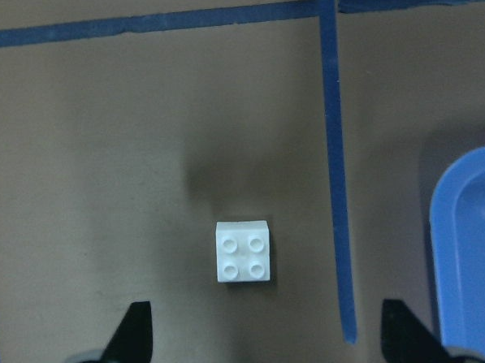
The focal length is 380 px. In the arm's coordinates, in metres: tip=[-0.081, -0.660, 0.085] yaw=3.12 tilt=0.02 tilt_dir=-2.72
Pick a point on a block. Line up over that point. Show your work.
Block: pixel (244, 251)
Going straight down, the gripper lands at: (258, 253)
Error right in the picture: about -0.008 m
Error up in the picture: about 0.002 m
Picture right, in the arm's axes = (cos(yaw), sin(yaw)) = (cos(3.12), sin(3.12)) = (-1.000, 0.022)
Picture up, in the arm's axes = (-sin(yaw), cos(yaw)) = (-0.022, -1.000)
Move = error right * picture right + error up * picture up = -0.008 * (-1.000, 0.022) + 0.002 * (-0.022, -1.000) = (0.008, -0.002) m
Goal = tip + move = (-0.081, -0.660) + (0.008, -0.002) = (-0.073, -0.662) m
Distance to move = sqrt(0.008^2 + (-0.002)^2) = 0.008 m
Lined up before moving (within 0.02 m)? 0.008 < 0.02, so yes
